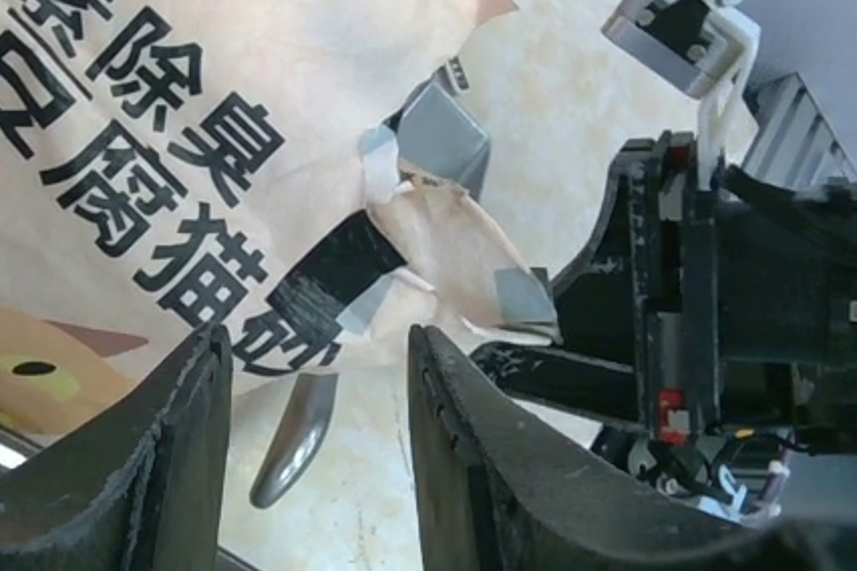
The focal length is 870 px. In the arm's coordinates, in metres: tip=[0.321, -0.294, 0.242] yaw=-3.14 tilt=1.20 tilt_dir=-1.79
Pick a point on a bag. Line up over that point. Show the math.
Bag: at (35, 21)
Going straight down, the gripper lands at: (24, 423)
Gap right in the image ≈ -0.043 m
Gap up in the image ≈ 0.075 m
Image right, in the arm's axes = (cos(yaw), sin(yaw)) = (cos(-3.14), sin(-3.14)) = (-1.000, -0.002)
Image up, in the arm's axes = (-sin(yaw), cos(yaw)) = (0.002, -1.000)
Move = gap right × image right + gap up × image up = -0.043 × (-1.000, -0.002) + 0.075 × (0.002, -1.000) = (0.043, -0.075) m
Goal = tip + move = (0.321, -0.294) + (0.043, -0.075) = (0.364, -0.369) m
Distance to move = √(0.043² + (-0.075)²) = 0.086 m
Lined up before the move (within 0.02 m)? 0.086 ≥ 0.02, so no
